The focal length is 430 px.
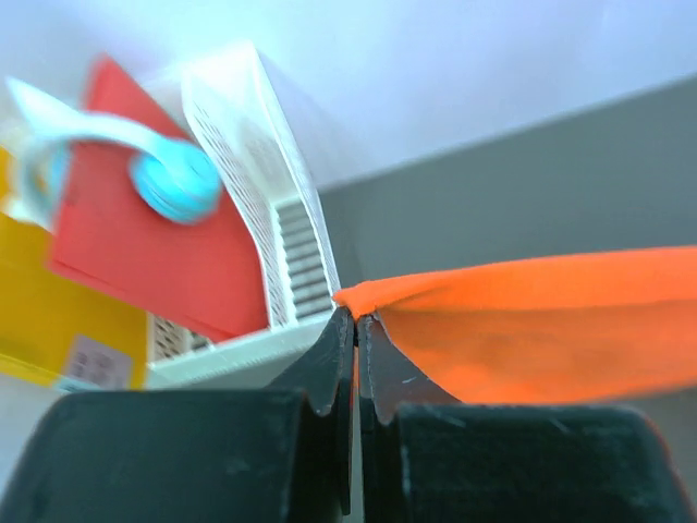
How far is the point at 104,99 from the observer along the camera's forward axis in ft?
1.35

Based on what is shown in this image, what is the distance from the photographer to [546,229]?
602mm

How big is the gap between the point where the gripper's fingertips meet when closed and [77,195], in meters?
0.33

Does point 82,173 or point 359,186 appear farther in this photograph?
point 359,186

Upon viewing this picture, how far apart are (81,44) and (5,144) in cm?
15.9

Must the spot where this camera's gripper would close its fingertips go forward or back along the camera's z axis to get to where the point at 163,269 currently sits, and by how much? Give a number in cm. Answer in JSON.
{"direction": "forward", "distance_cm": 27.8}

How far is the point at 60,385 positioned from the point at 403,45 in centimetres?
53.2

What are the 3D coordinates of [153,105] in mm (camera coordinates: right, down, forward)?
(-230, -180, 483)

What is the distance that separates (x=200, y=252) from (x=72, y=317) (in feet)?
0.51

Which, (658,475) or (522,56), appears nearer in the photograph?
(658,475)

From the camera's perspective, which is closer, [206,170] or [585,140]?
[206,170]

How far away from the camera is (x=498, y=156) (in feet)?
2.20

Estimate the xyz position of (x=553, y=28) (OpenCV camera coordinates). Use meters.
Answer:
(0.254, -0.297, 0.536)

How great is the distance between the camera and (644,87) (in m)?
0.67

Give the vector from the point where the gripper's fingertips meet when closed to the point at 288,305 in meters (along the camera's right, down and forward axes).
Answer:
(-0.097, 0.044, 0.469)

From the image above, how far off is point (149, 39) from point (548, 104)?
0.56m

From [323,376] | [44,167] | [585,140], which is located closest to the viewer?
[323,376]

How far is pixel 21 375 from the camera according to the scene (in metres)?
0.40

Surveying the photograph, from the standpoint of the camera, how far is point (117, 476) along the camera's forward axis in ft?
0.10

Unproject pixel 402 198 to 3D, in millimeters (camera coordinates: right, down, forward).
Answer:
(76, -99, 669)

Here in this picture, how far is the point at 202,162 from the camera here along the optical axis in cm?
44.1

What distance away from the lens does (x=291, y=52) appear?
1.590ft

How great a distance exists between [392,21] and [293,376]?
49.4 cm

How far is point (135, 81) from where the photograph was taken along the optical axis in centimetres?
46.9

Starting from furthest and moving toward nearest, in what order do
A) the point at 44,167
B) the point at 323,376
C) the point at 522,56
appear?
the point at 522,56 > the point at 44,167 > the point at 323,376

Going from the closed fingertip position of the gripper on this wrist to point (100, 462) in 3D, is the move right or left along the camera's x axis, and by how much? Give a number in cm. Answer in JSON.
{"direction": "left", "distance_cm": 2.0}

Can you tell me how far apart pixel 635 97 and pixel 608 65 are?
4.20 inches
